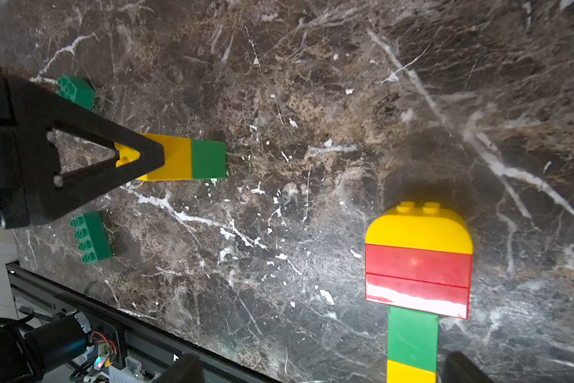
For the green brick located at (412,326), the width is 3.2 centimeters.
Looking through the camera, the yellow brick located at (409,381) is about 18.3 centimeters away.
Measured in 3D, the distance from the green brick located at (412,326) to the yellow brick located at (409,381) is 3.9 centimeters.
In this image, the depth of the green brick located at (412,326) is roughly 17.5 centimeters.
